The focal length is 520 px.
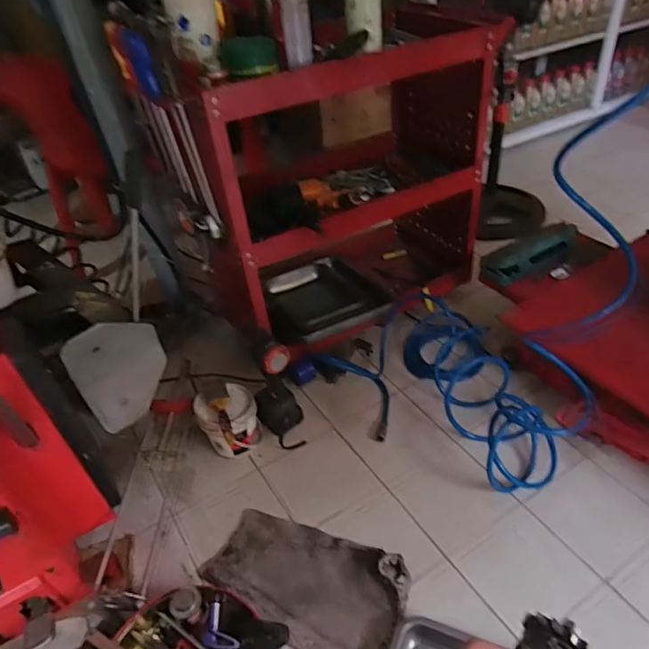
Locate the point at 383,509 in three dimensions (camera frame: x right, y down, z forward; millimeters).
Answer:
(122, 379, 1018)

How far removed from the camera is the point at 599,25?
7.358 feet

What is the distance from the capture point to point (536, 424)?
1.053 m

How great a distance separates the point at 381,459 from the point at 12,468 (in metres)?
0.685

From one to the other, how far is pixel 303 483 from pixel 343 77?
2.749 feet

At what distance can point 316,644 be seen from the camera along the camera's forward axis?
0.827 m

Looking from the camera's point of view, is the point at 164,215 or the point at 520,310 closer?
the point at 520,310

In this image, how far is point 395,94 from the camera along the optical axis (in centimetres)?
146.8

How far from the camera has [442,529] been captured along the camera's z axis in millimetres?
990

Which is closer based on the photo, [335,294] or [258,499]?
[258,499]

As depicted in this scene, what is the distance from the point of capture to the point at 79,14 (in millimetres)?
1091

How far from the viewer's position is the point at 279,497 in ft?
3.544

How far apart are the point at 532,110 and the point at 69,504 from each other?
228.5 cm

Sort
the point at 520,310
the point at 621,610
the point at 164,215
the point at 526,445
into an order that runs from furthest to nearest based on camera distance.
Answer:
the point at 164,215, the point at 520,310, the point at 526,445, the point at 621,610

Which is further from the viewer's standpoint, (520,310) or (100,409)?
(520,310)

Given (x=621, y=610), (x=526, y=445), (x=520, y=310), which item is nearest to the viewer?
(x=621, y=610)

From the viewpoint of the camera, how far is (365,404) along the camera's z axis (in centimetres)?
122.9

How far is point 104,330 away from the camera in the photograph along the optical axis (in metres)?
0.912

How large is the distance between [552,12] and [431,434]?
6.333 feet

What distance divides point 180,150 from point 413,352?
28.34 inches

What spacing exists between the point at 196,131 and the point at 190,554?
2.587 feet

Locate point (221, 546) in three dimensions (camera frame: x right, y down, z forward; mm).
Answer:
(-201, 443, 1005)

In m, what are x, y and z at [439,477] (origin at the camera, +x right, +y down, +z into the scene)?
(0.246, 0.328, 1.063)
